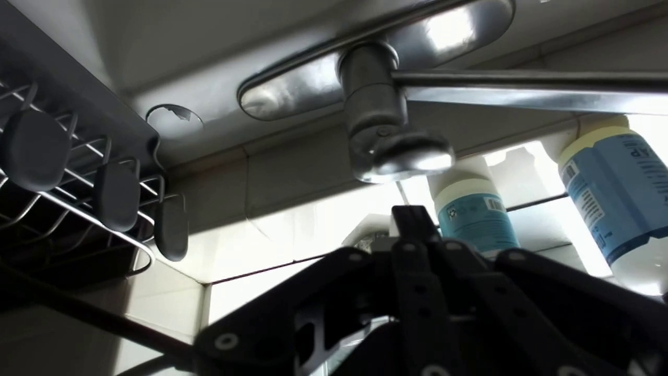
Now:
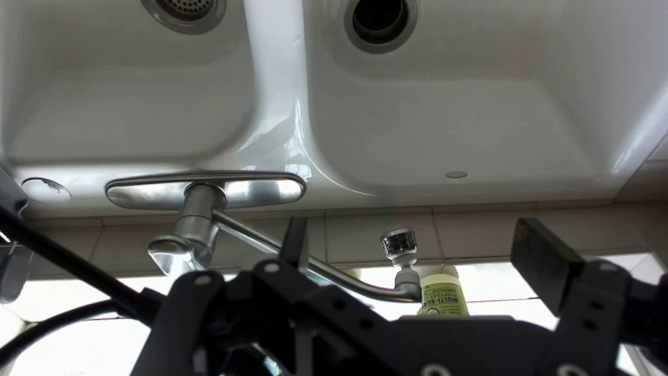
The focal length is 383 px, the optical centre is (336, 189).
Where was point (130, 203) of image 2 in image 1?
[272, 110]
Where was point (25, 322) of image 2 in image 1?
[202, 285]
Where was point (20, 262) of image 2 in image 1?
[174, 211]
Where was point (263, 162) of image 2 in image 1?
out of view
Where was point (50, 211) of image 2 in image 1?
[186, 151]
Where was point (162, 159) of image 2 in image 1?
[298, 23]
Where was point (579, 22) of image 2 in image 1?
out of view
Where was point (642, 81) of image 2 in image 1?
out of view
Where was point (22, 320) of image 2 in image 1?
[198, 282]
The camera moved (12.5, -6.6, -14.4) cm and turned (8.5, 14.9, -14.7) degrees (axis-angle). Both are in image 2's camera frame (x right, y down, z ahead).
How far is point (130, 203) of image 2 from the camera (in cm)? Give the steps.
In image 1: (272, 110)
Lens distortion: small
Without the rotation = (272, 110) rotated by (-8.5, -14.9, 14.7) degrees = (183, 136)
Shift in y = 136 - 203 = -67 px
Pixels from centre = 136 - 189 = -53 px
Depth = (focal length × move down - pixels from centre × move ahead) / shift = (383 × (-6.6) - (-53) × (-14.4)) / (-67) = (-2527.8 - 763.2) / (-67) = -3291 / (-67) = 49.1 cm
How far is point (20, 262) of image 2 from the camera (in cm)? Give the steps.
In image 1: (174, 211)
Lens distortion: small
Without the rotation = (174, 211) rotated by (-8.5, -14.9, 14.7) degrees = (28, 213)
Shift in y = 213 - 262 = -49 px
Pixels from centre = 213 - 189 = 24 px
Depth = (focal length × move down - pixels from centre × move ahead) / shift = (383 × (-6.6) - 24 × (-14.4)) / (-49) = (-2527.8 - (-345.6)) / (-49) = -2182.2 / (-49) = 44.5 cm
